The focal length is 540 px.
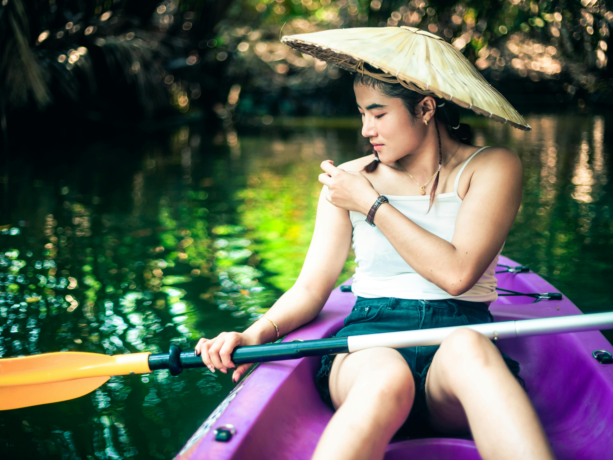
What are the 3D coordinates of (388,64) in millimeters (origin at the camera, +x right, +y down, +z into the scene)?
(184, -369, 1212)

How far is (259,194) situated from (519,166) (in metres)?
3.81

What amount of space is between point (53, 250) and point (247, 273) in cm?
130

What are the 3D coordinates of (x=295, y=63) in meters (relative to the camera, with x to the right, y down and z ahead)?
(-0.30, -4.45, 14.50)

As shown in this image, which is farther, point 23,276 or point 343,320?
point 23,276

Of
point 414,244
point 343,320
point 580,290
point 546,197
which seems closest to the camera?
point 414,244

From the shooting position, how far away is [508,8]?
10.5 ft

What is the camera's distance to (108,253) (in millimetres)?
3372

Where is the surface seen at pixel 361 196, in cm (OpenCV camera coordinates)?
(14, -8, 133)

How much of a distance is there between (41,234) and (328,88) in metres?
12.0

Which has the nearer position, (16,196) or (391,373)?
(391,373)

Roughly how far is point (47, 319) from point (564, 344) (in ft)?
7.04

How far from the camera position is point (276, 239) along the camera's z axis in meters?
3.66

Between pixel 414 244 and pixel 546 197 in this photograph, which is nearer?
pixel 414 244

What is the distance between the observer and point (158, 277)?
299 centimetres

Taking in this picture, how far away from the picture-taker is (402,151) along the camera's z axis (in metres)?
1.38

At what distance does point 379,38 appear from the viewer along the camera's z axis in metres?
1.32

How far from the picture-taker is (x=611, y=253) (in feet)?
11.0

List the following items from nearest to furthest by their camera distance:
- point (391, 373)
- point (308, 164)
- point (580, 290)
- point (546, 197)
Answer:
point (391, 373) < point (580, 290) < point (546, 197) < point (308, 164)

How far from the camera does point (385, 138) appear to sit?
1357 mm

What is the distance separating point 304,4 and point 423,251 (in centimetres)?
1606

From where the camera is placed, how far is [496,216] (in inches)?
49.9

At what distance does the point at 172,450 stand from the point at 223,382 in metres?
0.40
